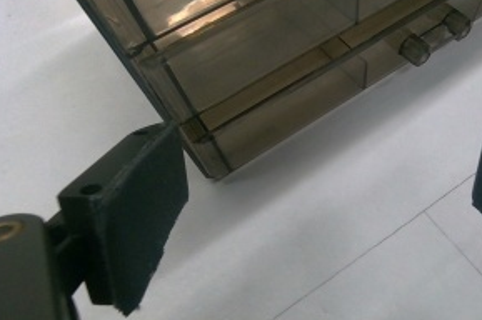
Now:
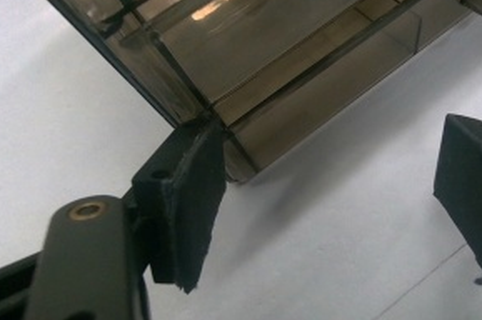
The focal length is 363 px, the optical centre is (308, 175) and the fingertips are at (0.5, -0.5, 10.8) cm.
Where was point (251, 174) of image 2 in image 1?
[225, 172]
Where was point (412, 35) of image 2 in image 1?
[361, 75]
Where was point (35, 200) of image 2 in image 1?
[38, 184]
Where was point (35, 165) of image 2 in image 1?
[40, 154]
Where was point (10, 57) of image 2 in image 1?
[23, 61]
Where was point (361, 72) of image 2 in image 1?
[319, 99]
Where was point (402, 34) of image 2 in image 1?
[354, 72]
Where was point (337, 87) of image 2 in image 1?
[300, 109]
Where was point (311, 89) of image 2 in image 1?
[278, 109]
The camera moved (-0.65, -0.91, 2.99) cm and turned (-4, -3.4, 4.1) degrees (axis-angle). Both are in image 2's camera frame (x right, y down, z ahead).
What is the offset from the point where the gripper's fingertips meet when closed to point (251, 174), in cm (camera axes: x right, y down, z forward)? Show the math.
Match in image 1: (225, 172)
Lens distortion: small
With the camera's turn undone = (225, 172) rotated by (4, 3.4, -4.1) degrees = (246, 152)
Parallax in y = 152 − 174 = -22 px
Pixels from centre = 152 − 175 = -23 px
Depth = (focal length × move down − pixels from centre × move ahead) / parallax = (363 × (-0.91) − (-23) × 2.99) / (-22) = (-330.33 − (-68.77)) / (-22) = -261.56 / (-22) = 11.9 cm
Right of the camera = (x − centre x) × depth / focal length = (251 − 308) × 11.9 / 363 = -1.9 cm
Down from the camera = (y − centre y) × depth / focal length = (174 − 175) × 11.9 / 363 = 0.0 cm
From the fingertips = (right, down, depth) − fingertips = (-1.9, 0.0, 11.9) − (0.5, -0.5, 10.8) = (-2.4, 0.5, 1.1) cm
Between the fingers? maybe
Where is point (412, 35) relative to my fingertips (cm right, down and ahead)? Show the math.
Match in image 1: (361, 75)
Lens distortion: small
With the camera's turn undone = (361, 75) rotated by (4, 3.4, -4.1) degrees = (376, 42)
Parallax in x = 376 − 412 = -36 px
Pixels from centre = 376 − 308 = 68 px
Depth = (focal length × move right − pixels from centre × move ahead) / parallax = (363 × (-0.65) − 68 × 2.99) / (-36) = (-235.95 − 203.32) / (-36) = -439.27 / (-36) = 12.2 cm
Right of the camera = (x − centre x) × depth / focal length = (412 − 308) × 12.2 / 363 = 3.5 cm
Down from the camera = (y − centre y) × depth / focal length = (35 − 175) × 12.2 / 363 = -4.7 cm
From the fingertips = (right, down, depth) − fingertips = (3.5, -4.7, 12.2) − (0.5, -0.5, 10.8) = (3.0, -4.2, 1.4) cm
Between the fingers? no
